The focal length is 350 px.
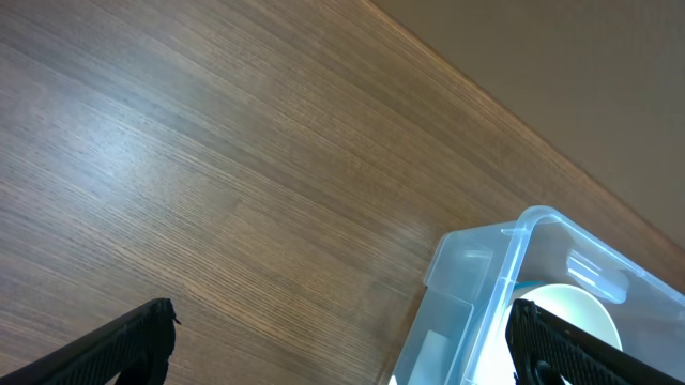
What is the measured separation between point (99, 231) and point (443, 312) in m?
0.329

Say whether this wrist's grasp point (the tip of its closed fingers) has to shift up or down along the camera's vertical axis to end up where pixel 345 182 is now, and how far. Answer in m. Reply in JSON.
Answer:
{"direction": "up", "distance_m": 0.046}

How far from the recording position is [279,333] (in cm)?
34.3

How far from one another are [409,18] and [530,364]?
1.352 feet

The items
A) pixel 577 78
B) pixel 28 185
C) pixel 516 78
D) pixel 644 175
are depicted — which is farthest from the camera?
pixel 644 175

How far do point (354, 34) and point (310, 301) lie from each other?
0.304 m

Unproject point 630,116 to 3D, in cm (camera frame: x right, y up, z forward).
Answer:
(30.2, 8.2, 36.1)

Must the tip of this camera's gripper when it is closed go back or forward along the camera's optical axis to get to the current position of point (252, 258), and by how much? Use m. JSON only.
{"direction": "forward", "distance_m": 0.248}

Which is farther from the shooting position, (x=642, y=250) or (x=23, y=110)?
(x=642, y=250)

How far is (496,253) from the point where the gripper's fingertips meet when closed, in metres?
0.235

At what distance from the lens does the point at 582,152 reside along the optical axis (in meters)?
0.453

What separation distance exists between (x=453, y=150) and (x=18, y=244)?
0.441 metres

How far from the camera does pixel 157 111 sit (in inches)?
13.07

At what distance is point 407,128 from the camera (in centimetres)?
41.2

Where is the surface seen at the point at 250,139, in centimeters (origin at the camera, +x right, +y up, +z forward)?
(-9.5, 5.5, 35.6)

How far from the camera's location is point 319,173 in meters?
0.374

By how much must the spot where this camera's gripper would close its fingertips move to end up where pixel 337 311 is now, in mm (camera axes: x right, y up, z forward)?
(-6, -90, 267)

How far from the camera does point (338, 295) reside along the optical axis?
0.365m

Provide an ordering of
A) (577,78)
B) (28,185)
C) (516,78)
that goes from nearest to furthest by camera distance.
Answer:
1. (28,185)
2. (577,78)
3. (516,78)

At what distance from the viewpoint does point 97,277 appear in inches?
11.89

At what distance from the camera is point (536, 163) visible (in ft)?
1.533

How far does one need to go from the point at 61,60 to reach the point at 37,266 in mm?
184

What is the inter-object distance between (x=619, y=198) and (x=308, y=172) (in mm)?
454

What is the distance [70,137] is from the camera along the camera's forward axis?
1.009 feet

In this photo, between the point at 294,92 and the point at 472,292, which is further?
the point at 294,92

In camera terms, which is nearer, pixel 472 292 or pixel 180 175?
pixel 472 292

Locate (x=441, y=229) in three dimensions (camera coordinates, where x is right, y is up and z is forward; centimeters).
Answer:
(11.5, -4.2, 41.1)
